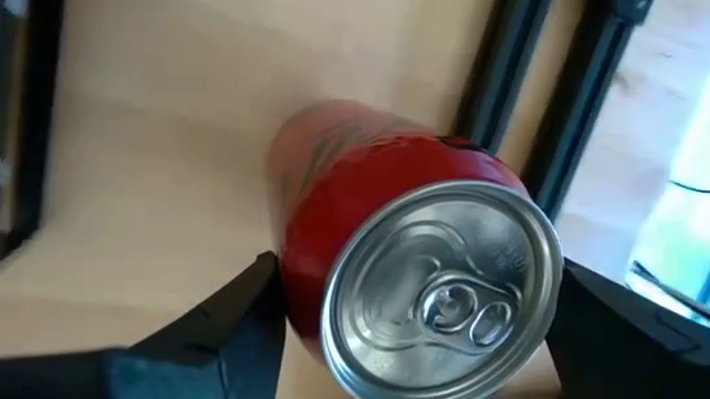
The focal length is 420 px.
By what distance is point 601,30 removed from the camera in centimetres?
21.1

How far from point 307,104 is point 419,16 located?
0.223ft

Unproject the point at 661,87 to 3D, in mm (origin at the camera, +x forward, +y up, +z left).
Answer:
(237, 65, -179)

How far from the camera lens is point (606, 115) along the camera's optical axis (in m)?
0.233

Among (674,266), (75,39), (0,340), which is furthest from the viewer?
(674,266)

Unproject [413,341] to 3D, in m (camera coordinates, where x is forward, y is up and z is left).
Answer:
(0.090, -0.031, -0.013)

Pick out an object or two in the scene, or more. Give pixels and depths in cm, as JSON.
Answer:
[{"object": "upright red can", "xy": [412, 281], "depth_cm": 8.7}]

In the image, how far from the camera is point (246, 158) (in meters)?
0.200

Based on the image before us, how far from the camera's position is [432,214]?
3.27 inches

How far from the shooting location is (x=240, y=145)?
0.649 ft

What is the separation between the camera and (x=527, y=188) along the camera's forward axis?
234 mm

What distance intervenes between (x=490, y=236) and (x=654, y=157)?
227 millimetres

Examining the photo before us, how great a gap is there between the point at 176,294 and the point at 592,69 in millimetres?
241

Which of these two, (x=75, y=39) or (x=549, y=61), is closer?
(x=75, y=39)

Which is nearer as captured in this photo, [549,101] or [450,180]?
[450,180]

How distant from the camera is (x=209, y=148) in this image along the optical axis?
0.194 meters

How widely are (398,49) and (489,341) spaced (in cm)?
15.2

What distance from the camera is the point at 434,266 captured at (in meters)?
0.087
